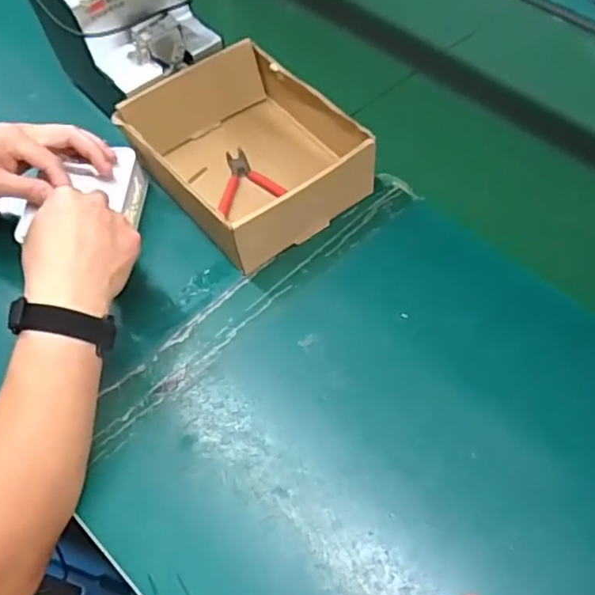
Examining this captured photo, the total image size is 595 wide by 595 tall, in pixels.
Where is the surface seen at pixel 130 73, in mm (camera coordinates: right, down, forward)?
(-166, -222, 666)

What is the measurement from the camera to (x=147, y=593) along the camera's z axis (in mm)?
440

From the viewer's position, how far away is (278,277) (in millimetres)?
598

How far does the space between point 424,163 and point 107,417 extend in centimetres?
47.8

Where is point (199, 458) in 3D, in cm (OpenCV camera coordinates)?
(-7.9, 13.7, 49.4)

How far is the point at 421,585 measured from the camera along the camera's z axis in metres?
0.420

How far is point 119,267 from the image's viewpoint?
1.707ft

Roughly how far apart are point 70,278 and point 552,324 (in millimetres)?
401

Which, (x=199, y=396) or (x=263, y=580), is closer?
(x=263, y=580)

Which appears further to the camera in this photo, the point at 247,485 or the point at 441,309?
the point at 441,309

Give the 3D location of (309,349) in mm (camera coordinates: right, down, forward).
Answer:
(13, 51, 548)

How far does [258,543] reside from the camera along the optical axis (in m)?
0.455

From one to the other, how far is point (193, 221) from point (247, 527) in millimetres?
323

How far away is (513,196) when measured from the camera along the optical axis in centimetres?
68.5

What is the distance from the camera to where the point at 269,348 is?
55.4 centimetres

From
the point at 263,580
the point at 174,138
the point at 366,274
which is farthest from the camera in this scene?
the point at 174,138

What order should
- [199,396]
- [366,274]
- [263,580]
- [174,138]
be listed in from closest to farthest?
[263,580] → [199,396] → [366,274] → [174,138]

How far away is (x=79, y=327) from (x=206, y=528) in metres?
0.184

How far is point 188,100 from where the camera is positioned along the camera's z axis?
2.245ft

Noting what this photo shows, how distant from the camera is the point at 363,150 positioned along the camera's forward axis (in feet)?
1.954

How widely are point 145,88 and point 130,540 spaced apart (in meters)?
0.447

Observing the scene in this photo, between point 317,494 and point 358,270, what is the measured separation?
0.735 ft

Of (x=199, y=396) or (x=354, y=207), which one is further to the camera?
(x=354, y=207)
